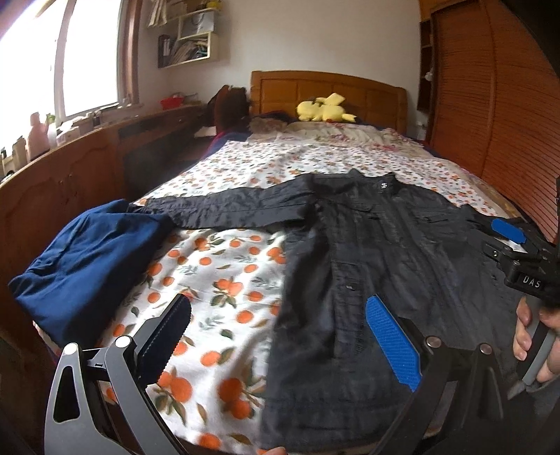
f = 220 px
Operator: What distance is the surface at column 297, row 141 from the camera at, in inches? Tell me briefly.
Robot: About 45.9 inches from the camera.
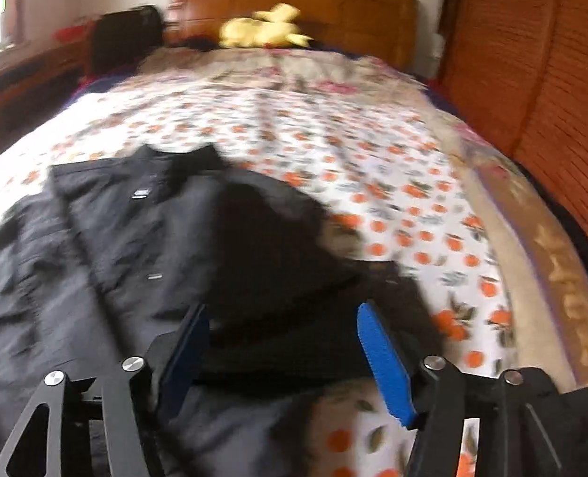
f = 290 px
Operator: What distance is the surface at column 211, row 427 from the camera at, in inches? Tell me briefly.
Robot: About 6.9 inches from the camera.
